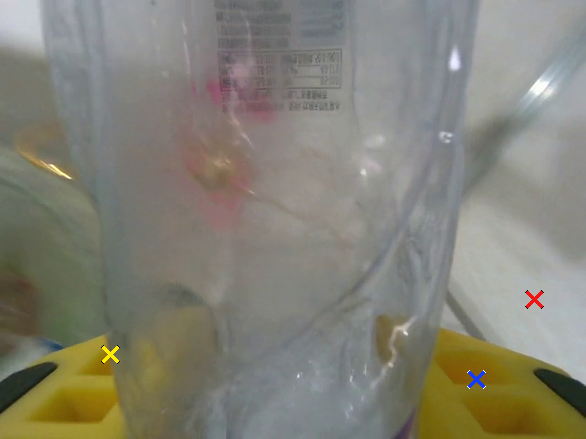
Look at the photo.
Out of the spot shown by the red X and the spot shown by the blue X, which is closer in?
The spot shown by the blue X
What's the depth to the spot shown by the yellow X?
6.9 centimeters
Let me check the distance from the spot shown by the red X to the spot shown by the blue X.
74.0 centimeters
